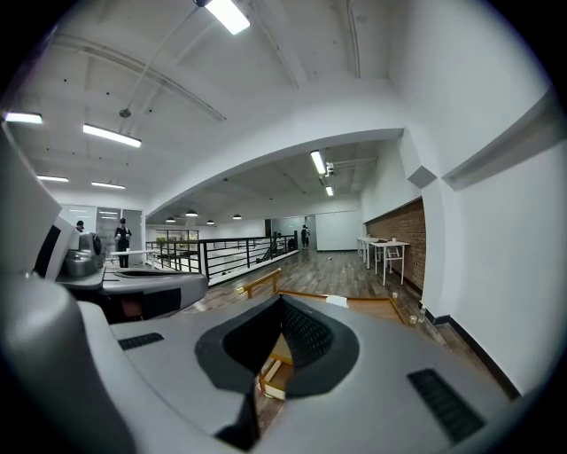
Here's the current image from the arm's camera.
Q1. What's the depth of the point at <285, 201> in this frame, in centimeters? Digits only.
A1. 587.6

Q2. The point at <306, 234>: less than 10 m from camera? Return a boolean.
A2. true

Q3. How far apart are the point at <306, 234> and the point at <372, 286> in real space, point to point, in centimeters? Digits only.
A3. 367.3

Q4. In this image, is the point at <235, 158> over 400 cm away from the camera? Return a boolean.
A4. false

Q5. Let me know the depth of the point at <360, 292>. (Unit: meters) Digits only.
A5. 1.923

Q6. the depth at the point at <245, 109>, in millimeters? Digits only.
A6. 1860

